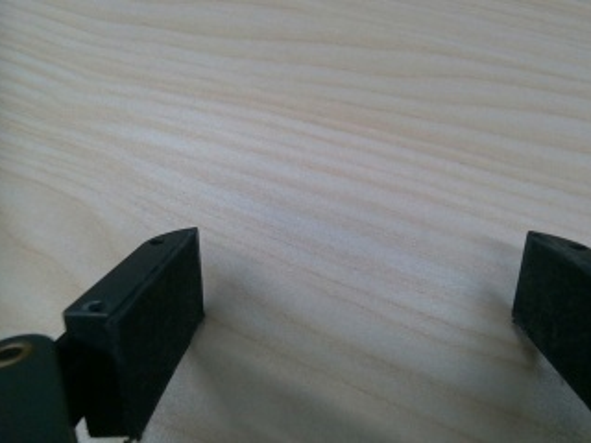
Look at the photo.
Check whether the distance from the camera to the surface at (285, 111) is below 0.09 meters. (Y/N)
N
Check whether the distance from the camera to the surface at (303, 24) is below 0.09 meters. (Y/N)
N
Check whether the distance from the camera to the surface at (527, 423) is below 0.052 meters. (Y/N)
N
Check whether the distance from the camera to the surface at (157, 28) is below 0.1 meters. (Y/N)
N
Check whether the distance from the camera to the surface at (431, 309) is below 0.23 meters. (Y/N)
Y
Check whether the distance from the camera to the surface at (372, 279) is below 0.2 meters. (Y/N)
Y
